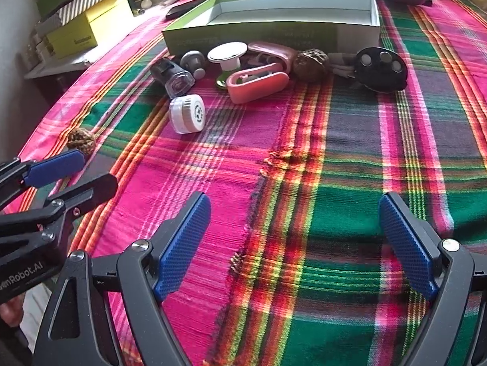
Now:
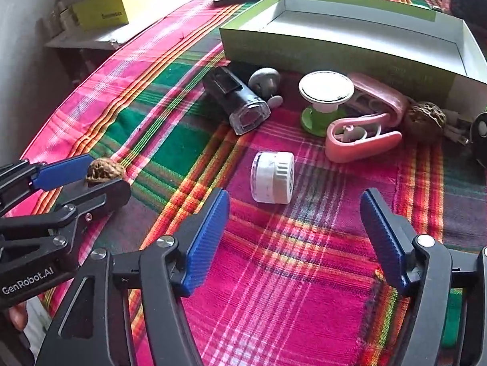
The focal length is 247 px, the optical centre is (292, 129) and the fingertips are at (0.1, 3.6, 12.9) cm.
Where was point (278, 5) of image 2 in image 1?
[214, 8]
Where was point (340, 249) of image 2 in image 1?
[234, 157]
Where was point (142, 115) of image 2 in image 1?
[109, 104]
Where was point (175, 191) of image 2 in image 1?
[128, 142]
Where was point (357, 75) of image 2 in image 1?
[258, 42]
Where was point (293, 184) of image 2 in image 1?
[204, 119]
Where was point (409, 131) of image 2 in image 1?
[295, 71]
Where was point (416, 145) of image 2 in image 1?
[307, 83]
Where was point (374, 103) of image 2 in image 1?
[270, 59]
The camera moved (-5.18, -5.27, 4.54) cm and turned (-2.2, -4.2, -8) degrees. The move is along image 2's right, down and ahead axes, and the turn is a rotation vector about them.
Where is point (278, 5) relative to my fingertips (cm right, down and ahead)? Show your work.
In image 1: (214, 8)
Lens distortion: too large to triangulate
Estimated depth ≈ 29.4 cm
Right of the camera ≈ -1.8 cm
Down from the camera ≈ -16.3 cm
Offset = (right, down, depth) - fingertips = (-1.8, -16.3, 29.4) - (0.1, 3.6, 12.9) = (-1.9, -19.9, 16.5) cm
Between the fingers? no
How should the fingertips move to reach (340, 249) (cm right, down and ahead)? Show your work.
In image 1: (234, 157)
Lens distortion: too large to triangulate
Estimated depth ≈ 11.1 cm
Right of the camera ≈ 2.4 cm
Down from the camera ≈ 6.0 cm
Offset = (right, down, depth) - fingertips = (2.4, 6.0, 11.1) - (0.1, 3.6, 12.9) = (2.3, 2.4, -1.8) cm
Between the fingers? maybe
